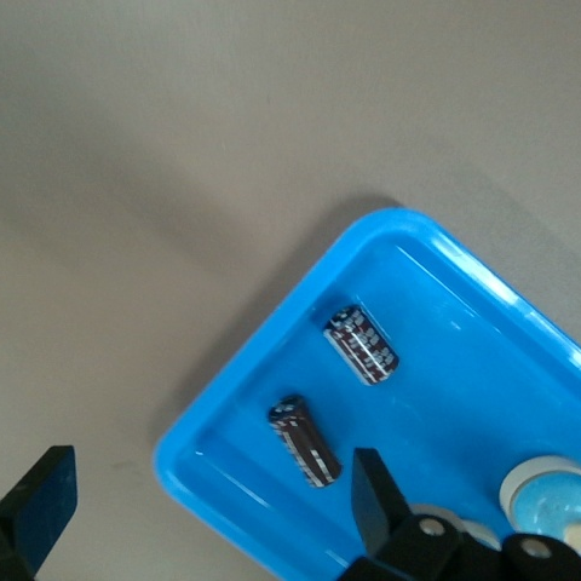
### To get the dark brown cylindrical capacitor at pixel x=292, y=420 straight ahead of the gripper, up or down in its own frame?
down

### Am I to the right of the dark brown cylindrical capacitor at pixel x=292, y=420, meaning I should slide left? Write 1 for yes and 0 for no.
0

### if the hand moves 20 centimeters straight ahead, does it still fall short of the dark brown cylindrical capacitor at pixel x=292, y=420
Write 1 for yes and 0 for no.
0

